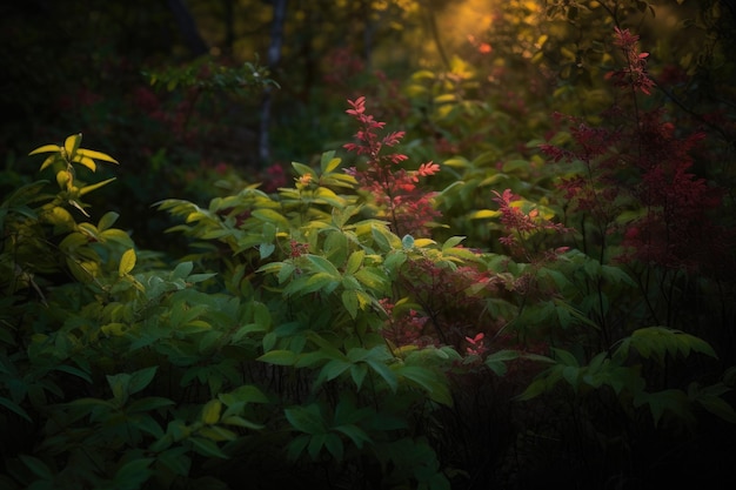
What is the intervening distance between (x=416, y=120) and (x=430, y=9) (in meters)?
1.98

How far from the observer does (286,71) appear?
9422mm

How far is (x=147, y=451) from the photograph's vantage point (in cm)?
220

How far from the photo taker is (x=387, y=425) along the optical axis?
234 cm

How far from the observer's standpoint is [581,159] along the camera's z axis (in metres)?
2.85

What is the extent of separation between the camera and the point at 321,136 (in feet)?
26.9

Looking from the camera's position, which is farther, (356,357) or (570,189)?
(570,189)

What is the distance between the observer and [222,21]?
1312 centimetres

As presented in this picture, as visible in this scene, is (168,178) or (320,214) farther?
(168,178)

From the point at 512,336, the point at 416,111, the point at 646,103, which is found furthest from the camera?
the point at 416,111

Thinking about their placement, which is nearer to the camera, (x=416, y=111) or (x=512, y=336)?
(x=512, y=336)

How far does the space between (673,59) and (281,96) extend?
608 cm

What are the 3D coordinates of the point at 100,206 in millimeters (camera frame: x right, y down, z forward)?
(-2318, -336, 5742)

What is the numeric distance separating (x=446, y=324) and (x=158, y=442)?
5.12 ft

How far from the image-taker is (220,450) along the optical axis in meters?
2.22

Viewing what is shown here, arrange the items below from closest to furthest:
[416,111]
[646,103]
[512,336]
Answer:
[512,336] < [646,103] < [416,111]

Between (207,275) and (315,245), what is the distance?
0.46 m

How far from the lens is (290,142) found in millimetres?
8203

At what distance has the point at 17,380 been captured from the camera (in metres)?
2.43

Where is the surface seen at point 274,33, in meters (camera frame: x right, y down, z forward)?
(-0.98, -2.23, 6.98)

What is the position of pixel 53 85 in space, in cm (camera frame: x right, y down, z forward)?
(-299, -152, 630)

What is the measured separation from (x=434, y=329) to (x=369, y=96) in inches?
137

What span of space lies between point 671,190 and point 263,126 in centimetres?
475
